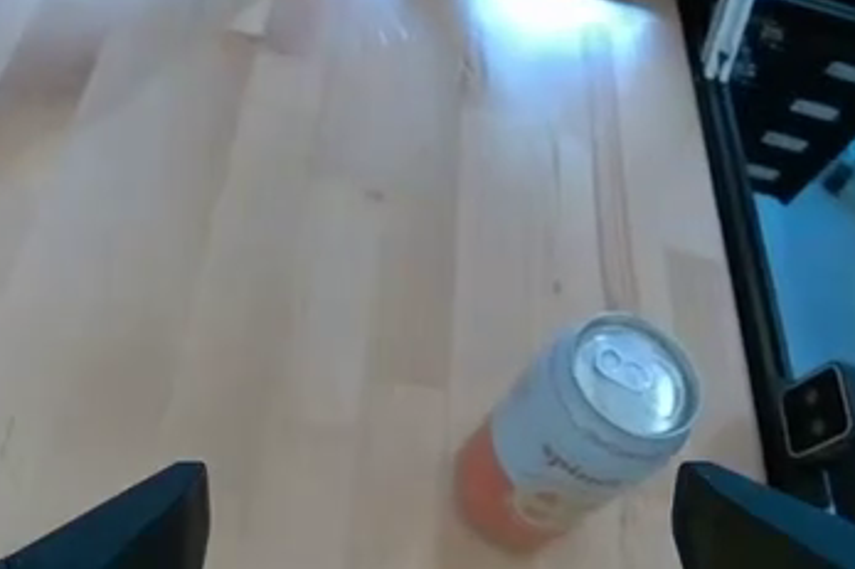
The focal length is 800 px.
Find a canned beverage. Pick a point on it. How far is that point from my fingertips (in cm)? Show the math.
Where the fingertips would meet: at (436, 495), depth ~ 11.0 cm
Canned beverage: at (587, 424), depth ~ 29.6 cm
Forward = object depth - fingertip depth = 29.6 - 11.0 = 18.6 cm
Right of the fingertips ~ 7.4 cm
Down from the fingertips ~ 0.6 cm
Straight-line distance = sqrt(forward**2 + right**2 + down**2) = sqrt(18.6**2 + 7.4**2 + 0.6**2) = 20.0 cm
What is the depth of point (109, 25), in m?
0.507
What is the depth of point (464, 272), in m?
0.469
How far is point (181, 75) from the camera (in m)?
0.498
